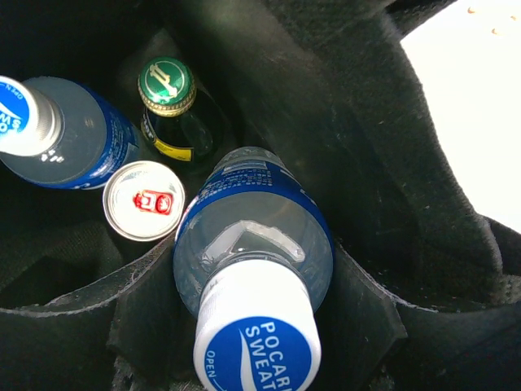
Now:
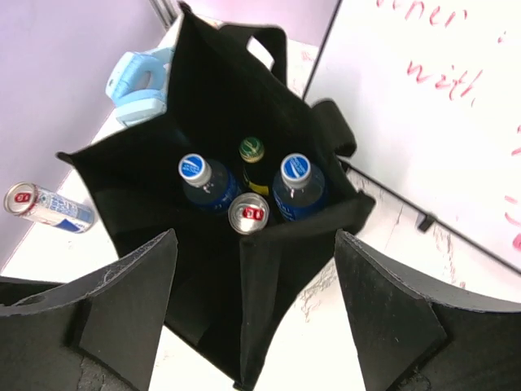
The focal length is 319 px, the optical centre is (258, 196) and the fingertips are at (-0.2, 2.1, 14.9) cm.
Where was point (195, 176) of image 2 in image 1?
[16, 135]
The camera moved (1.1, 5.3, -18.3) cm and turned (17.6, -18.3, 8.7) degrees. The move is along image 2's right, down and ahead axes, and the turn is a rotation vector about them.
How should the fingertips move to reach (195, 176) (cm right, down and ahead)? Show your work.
Match in image 1: (16, 135)
Lens distortion: small
Without the rotation = (16, 135) rotated by (-17.6, 18.3, -8.7) degrees = (150, 261)
Disparity in y = 261 - 176 = 85 px
Pixels from centre = 261 - 196 = 65 px
Depth = (focal length * move down - pixels from centre * move ahead) / disparity = (319 * 5.3 - 65 * (-18.3)) / 85 = (1690.7 - (-1189.5)) / 85 = 2880.2 / 85 = 33.9 cm
Right of the camera = (x - centre x) * depth / focal length = (195 - 258) * 33.9 / 319 = -6.7 cm
Down from the camera = (y - centre y) * depth / focal length = (176 - 196) * 33.9 / 319 = -2.1 cm
From the fingertips = (right, down, depth) - fingertips = (-6.7, -2.1, 33.9) - (-0.2, 2.1, 14.9) = (-6.5, -4.2, 19.0) cm
Between the fingers? no
